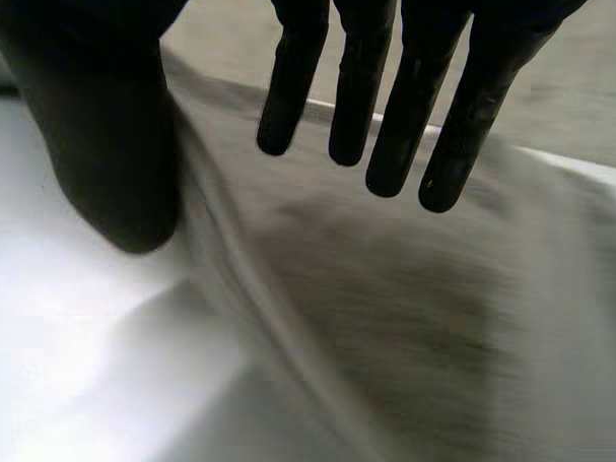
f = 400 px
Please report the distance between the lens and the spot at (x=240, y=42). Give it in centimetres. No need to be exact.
71
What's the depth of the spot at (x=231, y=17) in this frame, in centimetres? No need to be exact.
70
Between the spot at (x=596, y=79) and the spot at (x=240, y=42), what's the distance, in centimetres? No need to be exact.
54
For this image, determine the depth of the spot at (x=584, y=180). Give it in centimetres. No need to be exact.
47
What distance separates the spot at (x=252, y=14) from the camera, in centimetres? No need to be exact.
68
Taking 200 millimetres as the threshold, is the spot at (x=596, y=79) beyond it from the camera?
yes
